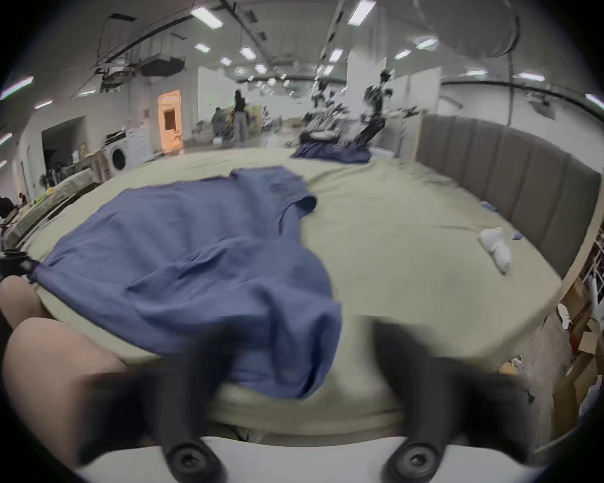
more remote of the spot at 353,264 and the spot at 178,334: the spot at 353,264
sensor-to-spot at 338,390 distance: 0.110 metres
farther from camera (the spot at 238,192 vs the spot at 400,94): the spot at 400,94
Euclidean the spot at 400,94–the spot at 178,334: 4.241 metres
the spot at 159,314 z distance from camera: 0.110 metres
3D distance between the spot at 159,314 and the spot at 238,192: 0.318 metres
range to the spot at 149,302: 0.123 metres
